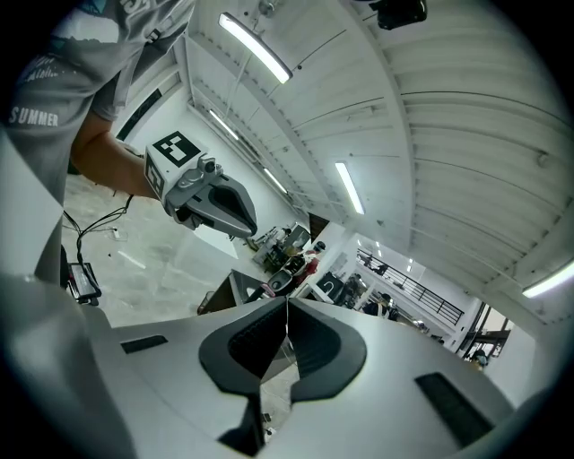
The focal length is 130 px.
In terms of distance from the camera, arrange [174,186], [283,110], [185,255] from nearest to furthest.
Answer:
[174,186]
[185,255]
[283,110]

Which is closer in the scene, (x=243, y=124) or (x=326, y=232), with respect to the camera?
(x=243, y=124)

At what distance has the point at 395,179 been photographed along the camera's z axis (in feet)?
4.932

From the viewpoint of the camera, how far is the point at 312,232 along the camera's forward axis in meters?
5.303

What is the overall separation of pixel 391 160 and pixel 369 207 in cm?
129.7

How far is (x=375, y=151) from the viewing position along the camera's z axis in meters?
1.392

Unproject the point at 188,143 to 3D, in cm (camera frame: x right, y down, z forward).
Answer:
(-14.5, -12.8, 15.3)

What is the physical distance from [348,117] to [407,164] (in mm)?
889

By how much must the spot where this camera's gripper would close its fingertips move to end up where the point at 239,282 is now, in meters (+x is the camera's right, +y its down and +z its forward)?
(-0.372, 0.364, 0.904)

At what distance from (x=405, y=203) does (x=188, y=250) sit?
3021mm

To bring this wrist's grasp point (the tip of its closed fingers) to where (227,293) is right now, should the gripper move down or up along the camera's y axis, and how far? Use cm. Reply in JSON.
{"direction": "down", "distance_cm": 52.1}

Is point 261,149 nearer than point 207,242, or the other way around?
point 207,242

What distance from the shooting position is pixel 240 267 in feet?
10.545

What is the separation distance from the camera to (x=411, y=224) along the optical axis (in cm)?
167.1

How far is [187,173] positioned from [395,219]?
2931 millimetres

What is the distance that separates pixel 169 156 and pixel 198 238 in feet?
5.651

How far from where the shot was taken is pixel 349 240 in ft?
11.453

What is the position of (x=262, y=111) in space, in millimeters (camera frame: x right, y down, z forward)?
(-490, -2331, 2121)

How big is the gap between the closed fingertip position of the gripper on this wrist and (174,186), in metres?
0.191

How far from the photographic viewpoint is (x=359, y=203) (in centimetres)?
213.1

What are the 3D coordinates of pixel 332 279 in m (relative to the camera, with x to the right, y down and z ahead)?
(1.109, 1.204, 3.158)

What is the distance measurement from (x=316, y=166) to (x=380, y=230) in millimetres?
2105

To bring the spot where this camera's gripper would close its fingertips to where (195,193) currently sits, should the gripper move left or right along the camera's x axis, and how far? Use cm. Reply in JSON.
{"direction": "left", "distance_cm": 12.1}

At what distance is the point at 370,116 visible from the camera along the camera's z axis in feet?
3.448

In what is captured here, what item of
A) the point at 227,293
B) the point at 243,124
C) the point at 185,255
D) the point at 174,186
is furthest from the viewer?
the point at 243,124

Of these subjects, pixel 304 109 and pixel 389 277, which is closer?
pixel 304 109

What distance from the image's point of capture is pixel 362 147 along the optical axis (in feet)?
4.898
